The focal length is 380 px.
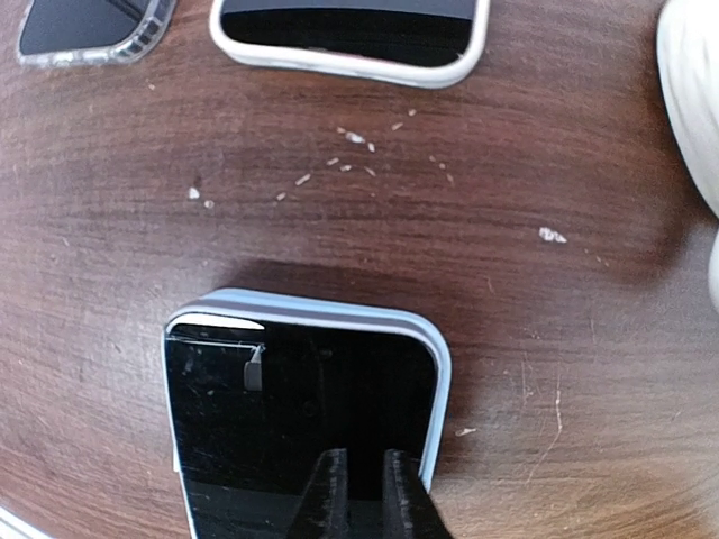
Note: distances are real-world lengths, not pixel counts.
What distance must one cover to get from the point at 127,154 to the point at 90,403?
89mm

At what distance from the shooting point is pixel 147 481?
111 mm

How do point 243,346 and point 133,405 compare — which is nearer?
point 243,346

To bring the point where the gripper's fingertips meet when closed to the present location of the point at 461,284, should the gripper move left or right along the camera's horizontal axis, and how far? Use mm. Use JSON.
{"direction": "right", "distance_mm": 24}

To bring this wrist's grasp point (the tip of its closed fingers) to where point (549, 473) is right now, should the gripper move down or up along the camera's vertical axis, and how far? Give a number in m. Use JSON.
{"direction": "down", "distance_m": 0.018}

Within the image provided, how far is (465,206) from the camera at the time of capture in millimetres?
98

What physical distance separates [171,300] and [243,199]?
0.037m

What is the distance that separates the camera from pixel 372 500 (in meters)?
0.089

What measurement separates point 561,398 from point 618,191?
0.219 feet

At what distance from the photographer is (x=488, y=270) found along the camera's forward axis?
0.100 meters

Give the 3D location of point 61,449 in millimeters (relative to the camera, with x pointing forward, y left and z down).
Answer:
(111, 127, 76)

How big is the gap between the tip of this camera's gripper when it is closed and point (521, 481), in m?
0.058

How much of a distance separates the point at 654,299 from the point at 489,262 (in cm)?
6.3

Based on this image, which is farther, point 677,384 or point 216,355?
point 677,384

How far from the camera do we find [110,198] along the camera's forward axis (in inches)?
3.87

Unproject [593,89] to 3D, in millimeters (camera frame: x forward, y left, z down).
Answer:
(93, -70, -54)

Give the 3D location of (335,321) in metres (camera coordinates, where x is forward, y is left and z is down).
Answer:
(0.083, 0.007, 0.012)

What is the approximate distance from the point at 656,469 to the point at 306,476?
141mm

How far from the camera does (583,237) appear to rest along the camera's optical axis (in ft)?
0.324

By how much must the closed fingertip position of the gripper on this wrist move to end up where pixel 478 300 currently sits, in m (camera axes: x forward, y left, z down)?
(0.009, -0.029, -0.045)

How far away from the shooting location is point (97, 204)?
0.324 ft

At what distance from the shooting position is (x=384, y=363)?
0.084 meters

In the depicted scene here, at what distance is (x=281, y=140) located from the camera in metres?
0.096

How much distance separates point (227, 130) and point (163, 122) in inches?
0.85
